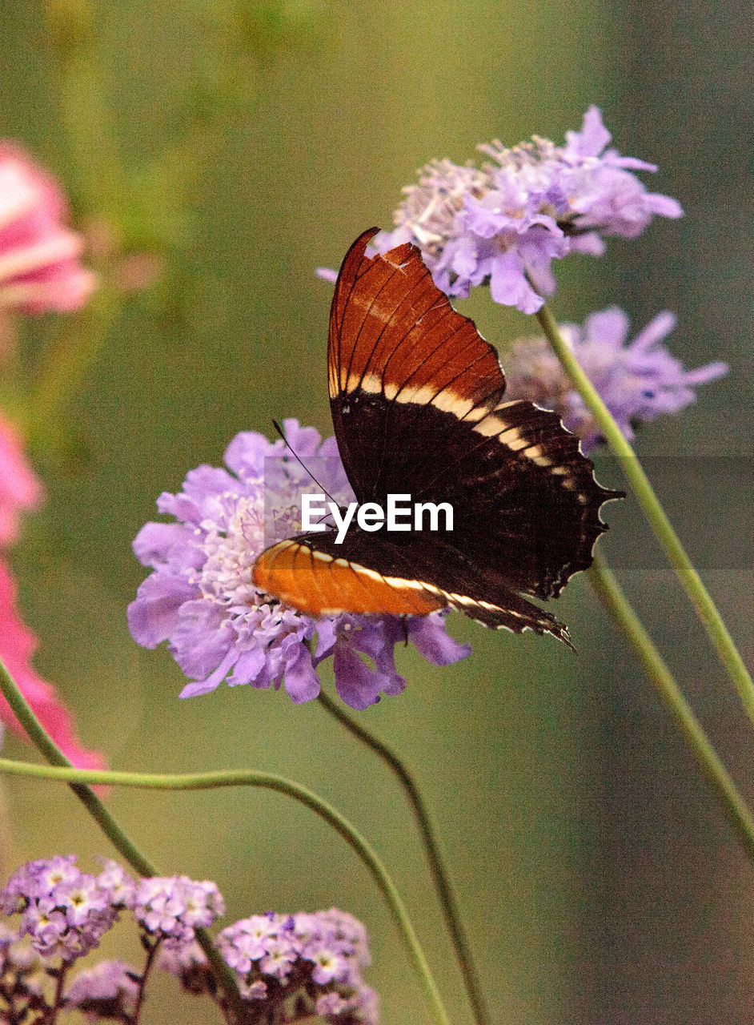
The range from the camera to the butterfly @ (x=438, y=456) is 8.9 in.
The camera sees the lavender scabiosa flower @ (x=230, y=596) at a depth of 8.2 in.
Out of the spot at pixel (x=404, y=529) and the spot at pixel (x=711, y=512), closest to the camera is the spot at pixel (x=404, y=529).
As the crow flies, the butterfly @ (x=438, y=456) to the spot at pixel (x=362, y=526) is 0.7 in.
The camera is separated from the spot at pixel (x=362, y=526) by 8.6 in.
